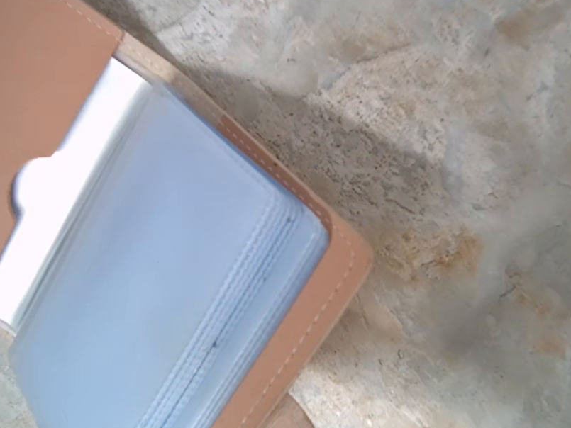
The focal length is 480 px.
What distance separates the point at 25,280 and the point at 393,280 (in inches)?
4.43

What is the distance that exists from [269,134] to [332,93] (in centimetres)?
2.2

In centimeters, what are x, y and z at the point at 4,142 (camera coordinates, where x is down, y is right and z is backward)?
(-2.0, -8.4, -15.0)

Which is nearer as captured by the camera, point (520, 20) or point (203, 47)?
point (520, 20)

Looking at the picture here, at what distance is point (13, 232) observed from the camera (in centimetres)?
15.3

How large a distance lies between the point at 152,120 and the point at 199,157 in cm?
1.9

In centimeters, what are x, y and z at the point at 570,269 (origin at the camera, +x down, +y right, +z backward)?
(1.4, 7.8, -12.5)

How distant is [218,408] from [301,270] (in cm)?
4.1

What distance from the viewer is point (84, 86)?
0.461ft

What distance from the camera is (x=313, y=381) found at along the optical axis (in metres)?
0.14

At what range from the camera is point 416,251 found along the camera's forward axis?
135 millimetres

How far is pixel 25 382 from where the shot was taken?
147 mm

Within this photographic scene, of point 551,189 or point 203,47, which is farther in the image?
point 203,47

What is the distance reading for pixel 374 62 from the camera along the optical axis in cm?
13.3

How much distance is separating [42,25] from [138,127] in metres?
0.04

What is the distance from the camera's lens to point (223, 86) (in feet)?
0.47

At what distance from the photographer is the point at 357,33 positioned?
134 mm

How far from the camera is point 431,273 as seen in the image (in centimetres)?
13.4

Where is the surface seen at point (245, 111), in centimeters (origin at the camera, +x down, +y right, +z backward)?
(-2.8, -1.2, -14.4)

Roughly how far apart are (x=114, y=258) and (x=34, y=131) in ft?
0.15
